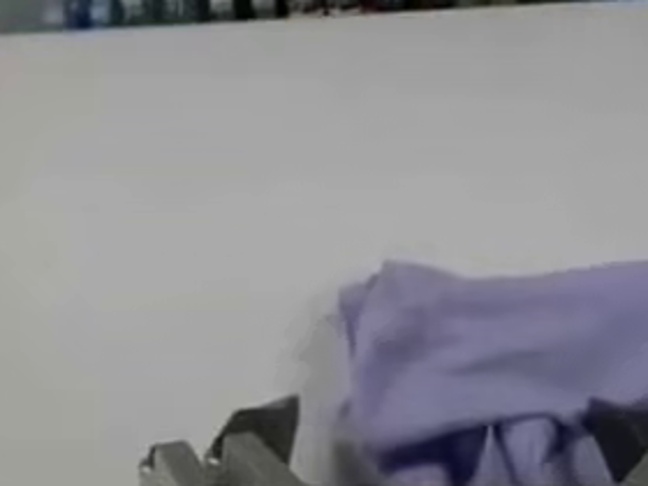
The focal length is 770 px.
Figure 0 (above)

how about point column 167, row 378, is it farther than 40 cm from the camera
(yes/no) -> No.
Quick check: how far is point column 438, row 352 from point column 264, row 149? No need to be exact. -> 18 cm.
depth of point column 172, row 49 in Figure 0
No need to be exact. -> 55 cm.
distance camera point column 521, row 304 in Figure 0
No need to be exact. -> 29 cm.
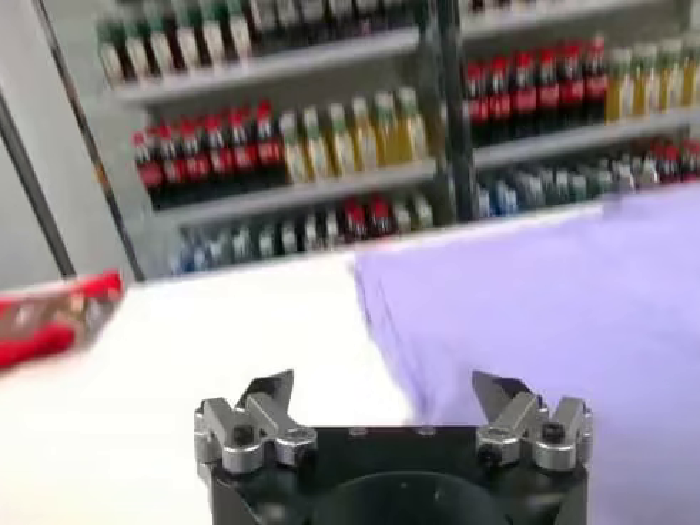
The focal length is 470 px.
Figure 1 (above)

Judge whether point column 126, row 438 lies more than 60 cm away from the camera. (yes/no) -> No.
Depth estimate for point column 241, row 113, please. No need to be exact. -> 133 cm.
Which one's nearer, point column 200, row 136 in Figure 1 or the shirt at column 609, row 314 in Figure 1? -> The shirt at column 609, row 314 in Figure 1.
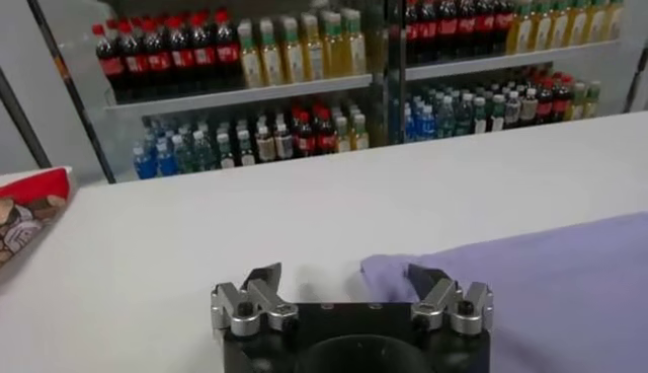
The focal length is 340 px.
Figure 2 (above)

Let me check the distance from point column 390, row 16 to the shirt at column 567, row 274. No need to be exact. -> 99 cm.
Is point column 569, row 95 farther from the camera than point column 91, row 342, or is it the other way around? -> Point column 569, row 95.
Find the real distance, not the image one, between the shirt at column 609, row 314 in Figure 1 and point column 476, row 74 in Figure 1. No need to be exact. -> 109 cm.
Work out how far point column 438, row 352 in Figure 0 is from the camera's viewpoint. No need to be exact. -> 28 cm.
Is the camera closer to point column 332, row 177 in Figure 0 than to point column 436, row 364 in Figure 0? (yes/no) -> No.
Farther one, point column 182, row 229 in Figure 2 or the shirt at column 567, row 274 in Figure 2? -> Point column 182, row 229 in Figure 2.
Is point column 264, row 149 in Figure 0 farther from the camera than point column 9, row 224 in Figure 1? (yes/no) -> No.
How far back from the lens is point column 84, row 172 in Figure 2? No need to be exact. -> 182 cm.
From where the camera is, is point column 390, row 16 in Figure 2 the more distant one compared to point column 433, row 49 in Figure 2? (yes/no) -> No.
